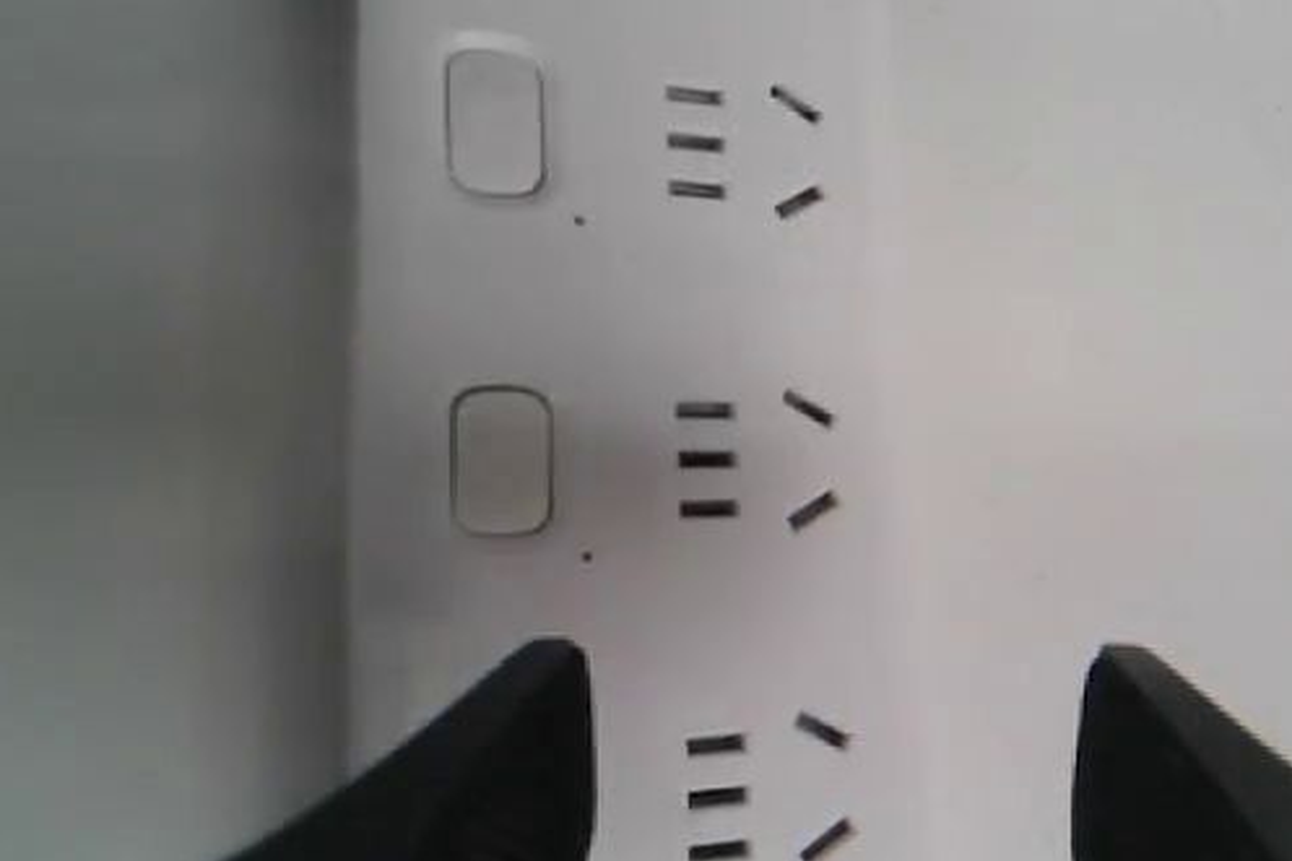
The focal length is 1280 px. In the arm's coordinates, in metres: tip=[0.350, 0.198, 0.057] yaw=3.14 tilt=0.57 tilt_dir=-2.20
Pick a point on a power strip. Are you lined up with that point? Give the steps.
Power strip: pixel (747, 316)
Spot straight below the gripper: (721, 749)
Error right in the picture ≈ 0.004 m
Error up in the picture ≈ 0.054 m
Picture right, in the arm's axes = (cos(yaw), sin(yaw)) = (cos(3.14), sin(3.14)) = (-1.000, 0.002)
Picture up, in the arm's axes = (-sin(yaw), cos(yaw)) = (-0.002, -1.000)
Move = error right · picture right + error up · picture up = 0.004 · (-1.000, 0.002) + 0.054 · (-0.002, -1.000) = (-0.004, -0.054) m
Target = tip + move = (0.350, 0.198) + (-0.004, -0.054) = (0.346, 0.144) m
Distance to move = √((-0.004)² + (-0.054)²) = 0.054 m
Lined up (within 0.02 m)? 0.054 ≥ 0.02, so no
